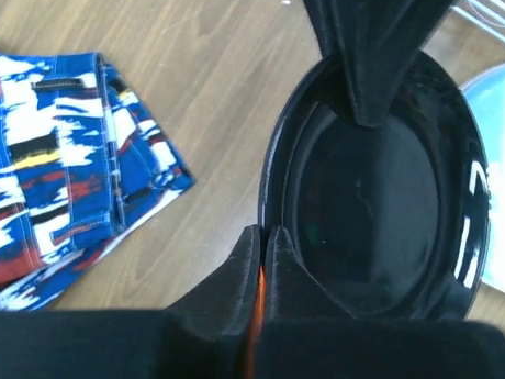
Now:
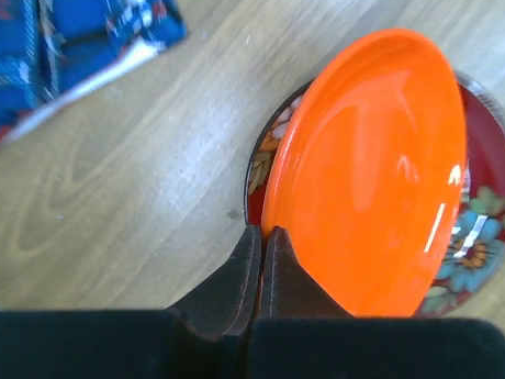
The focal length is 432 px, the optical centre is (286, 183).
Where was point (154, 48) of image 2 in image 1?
[176, 192]
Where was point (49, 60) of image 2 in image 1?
[120, 209]
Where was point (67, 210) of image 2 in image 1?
[133, 299]
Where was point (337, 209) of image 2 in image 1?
hidden
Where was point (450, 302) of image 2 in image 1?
hidden
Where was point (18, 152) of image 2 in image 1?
[104, 266]
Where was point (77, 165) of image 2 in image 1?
[138, 269]
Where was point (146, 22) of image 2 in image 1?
[170, 178]
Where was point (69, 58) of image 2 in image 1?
[130, 206]
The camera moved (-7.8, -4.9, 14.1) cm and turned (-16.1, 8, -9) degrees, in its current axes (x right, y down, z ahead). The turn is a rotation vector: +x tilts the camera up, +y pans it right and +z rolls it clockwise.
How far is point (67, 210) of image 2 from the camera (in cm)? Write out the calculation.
Same point in image 1: (133, 299)
Lens distortion: small
With the camera's turn undone = (133, 299) rotated by (16.1, -8, 9) degrees = (59, 148)
Shift in y = 148 - 210 = -62 px
Pixels from centre = 148 - 183 = -35 px
Depth = (focal length * move down - pixels from centre * move ahead) / shift = (432 * (-4.9) - (-35) * 14.1) / (-62) = (-2116.8 - (-493.5)) / (-62) = -1623.3 / (-62) = 26.2 cm
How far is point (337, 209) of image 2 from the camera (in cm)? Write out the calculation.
Same point in image 1: hidden, so can't triangulate
Estimated depth ≈ 18.6 cm
